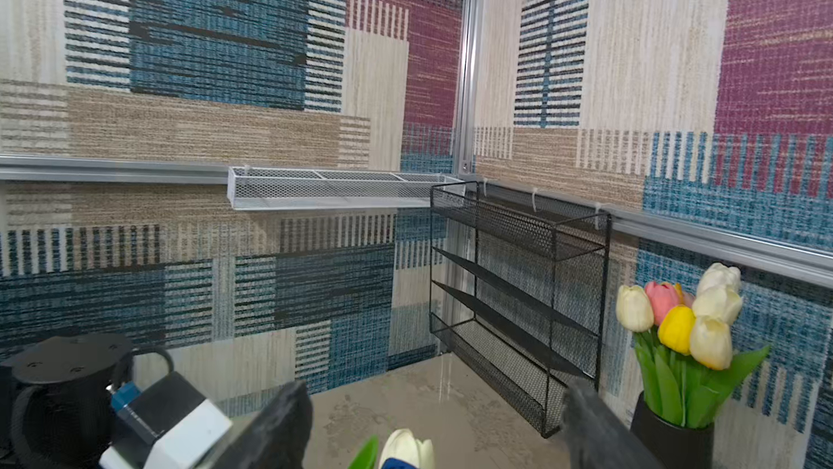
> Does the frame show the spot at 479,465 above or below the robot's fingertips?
below
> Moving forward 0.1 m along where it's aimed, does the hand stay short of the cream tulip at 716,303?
yes
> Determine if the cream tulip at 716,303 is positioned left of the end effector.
no
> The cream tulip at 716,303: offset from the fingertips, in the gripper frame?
right by 0.265 m, then down by 0.162 m, then forward by 0.210 m
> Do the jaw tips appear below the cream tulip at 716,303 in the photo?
yes
